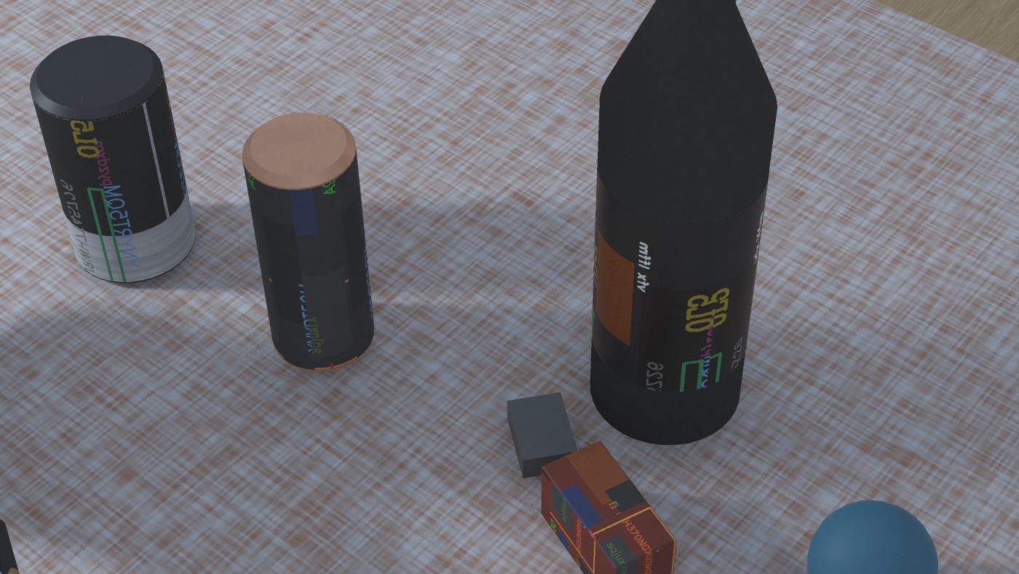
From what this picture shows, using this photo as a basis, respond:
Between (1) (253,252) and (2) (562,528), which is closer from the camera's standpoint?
(2) (562,528)

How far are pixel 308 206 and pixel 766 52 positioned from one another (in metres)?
0.382

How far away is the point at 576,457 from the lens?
0.781m

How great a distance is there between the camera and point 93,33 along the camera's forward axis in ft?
3.513

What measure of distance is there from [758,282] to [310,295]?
246mm

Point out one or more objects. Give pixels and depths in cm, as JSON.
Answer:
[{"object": "can", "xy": [310, 239], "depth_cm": 79.8}]

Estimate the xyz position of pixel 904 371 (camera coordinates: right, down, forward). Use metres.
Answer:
(0.201, 0.043, 0.865)

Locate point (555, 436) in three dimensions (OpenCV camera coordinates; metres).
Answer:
(0.022, 0.072, 0.820)

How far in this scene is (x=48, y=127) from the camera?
2.767 feet

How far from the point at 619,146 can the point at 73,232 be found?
0.335 meters

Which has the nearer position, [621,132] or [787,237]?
[621,132]

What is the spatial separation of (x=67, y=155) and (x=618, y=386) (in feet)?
0.978

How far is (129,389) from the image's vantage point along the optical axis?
863 mm

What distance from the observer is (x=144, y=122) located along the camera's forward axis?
2.773 feet

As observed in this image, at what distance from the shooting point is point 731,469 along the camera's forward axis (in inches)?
32.38

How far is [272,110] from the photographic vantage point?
3.333ft

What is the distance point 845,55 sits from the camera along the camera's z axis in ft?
3.431

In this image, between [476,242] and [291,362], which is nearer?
[291,362]
